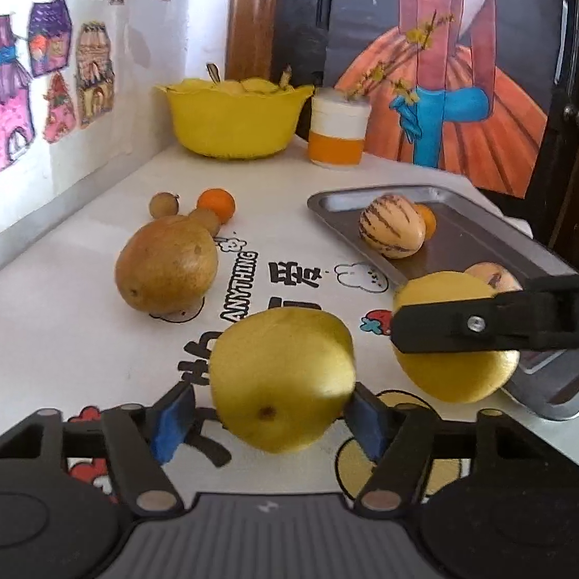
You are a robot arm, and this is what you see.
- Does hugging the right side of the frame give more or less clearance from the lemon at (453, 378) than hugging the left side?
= less
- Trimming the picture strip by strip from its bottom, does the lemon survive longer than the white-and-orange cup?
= no
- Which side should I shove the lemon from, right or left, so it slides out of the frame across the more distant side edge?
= right
